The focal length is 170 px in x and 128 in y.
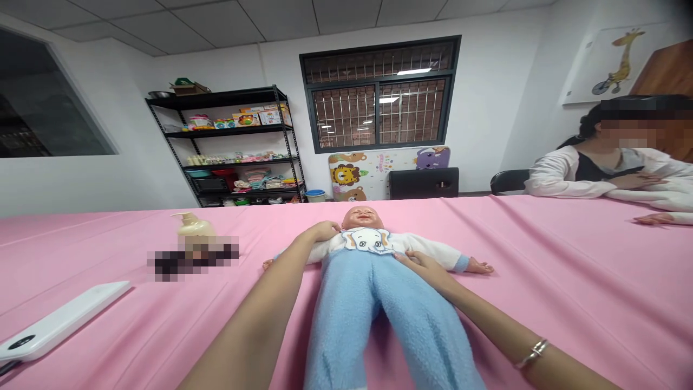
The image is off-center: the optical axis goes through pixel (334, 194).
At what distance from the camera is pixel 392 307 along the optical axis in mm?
233

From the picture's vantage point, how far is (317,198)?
2307 millimetres

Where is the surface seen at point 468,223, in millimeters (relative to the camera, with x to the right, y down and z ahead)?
(432, 123, 557)

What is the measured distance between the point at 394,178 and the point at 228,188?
237.7 centimetres

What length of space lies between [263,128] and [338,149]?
36.14 inches

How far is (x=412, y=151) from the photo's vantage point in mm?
2303

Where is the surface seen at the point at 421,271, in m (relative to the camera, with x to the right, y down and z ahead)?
(0.141, 0.168, 0.283)

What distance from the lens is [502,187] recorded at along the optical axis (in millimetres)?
1204

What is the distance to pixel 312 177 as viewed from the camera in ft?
7.865

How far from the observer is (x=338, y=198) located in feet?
7.952

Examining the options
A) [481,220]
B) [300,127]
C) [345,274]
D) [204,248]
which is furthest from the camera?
[300,127]

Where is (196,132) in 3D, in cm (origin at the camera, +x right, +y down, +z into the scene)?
(-169.4, -100.3, 212.0)

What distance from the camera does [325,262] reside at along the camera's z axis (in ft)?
1.185

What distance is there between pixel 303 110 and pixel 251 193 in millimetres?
1599

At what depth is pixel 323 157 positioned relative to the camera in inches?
88.99

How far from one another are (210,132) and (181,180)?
102.2 centimetres

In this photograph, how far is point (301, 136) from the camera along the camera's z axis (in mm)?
2191

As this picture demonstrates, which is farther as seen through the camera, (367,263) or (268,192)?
(268,192)

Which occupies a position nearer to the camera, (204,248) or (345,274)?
(345,274)

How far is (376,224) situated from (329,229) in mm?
121

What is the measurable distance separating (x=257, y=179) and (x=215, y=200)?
3.732 ft

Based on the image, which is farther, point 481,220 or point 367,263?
point 481,220

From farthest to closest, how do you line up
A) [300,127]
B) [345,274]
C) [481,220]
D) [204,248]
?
[300,127] > [481,220] > [204,248] > [345,274]
